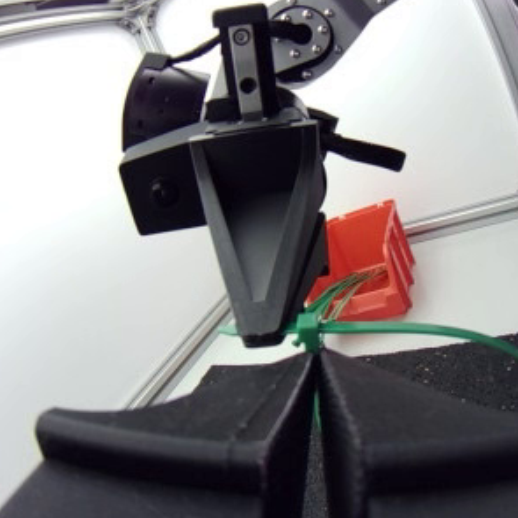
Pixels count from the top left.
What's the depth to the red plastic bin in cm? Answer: 74.5 centimeters
